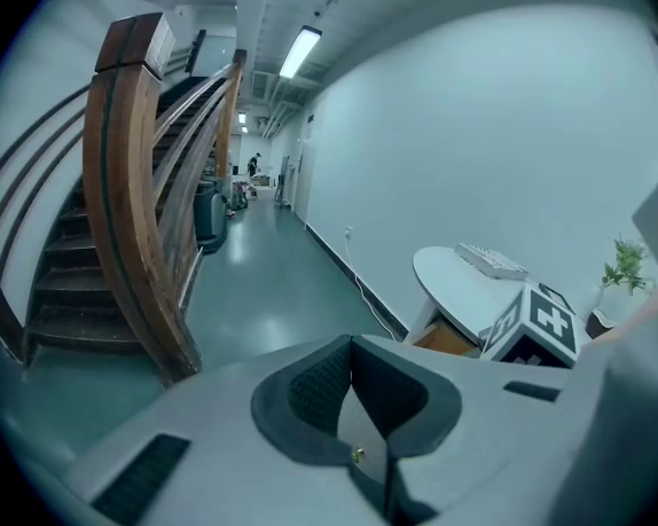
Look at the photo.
What's the length of the vector from point (208, 185) to point (504, 306), in meters? Just the number.
2.02

Please identify which of point (186, 224) and point (212, 138) is nearest the camera.
point (186, 224)

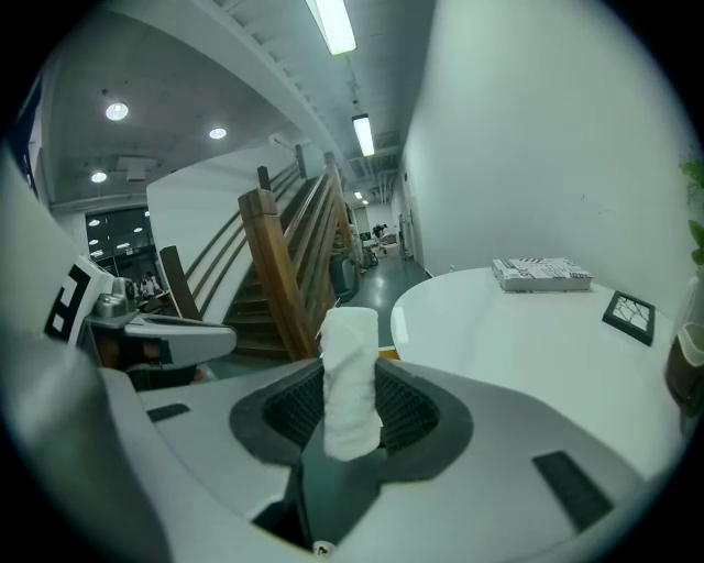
What's the length of the vector from point (361, 266) to point (243, 170), in meters? Just the number.
2.89

Please identify which of point (405, 305) and point (253, 162) is nearest the camera.
point (405, 305)

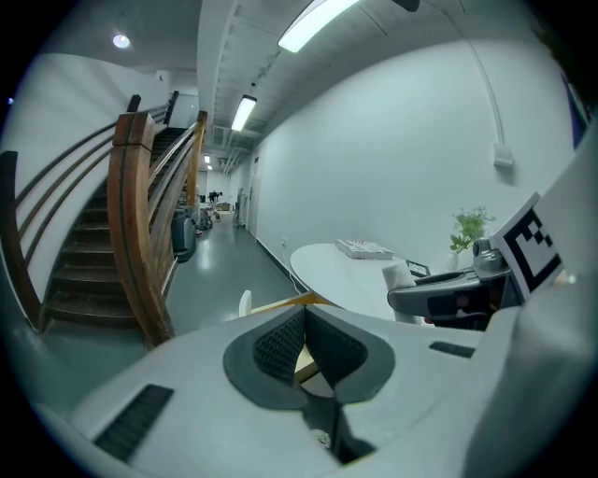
What's the length of the vector from point (245, 285) to point (348, 294), in meters? Just the number.
1.37

Please identify which of point (220, 275) and point (329, 186) is nearest the camera.
point (329, 186)

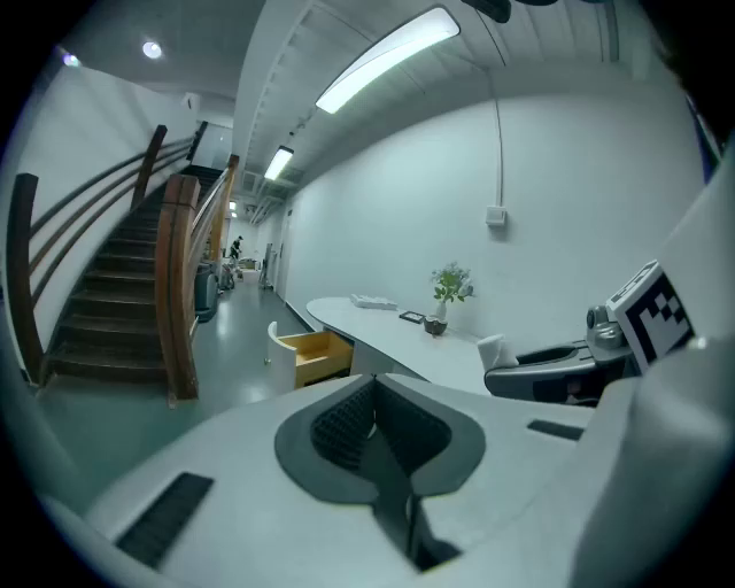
What's the length of the vector from point (253, 226) to point (388, 319), in meters? Just the number.
5.05

Please identify which of point (388, 319) and point (253, 226) is nearest the camera.
point (388, 319)

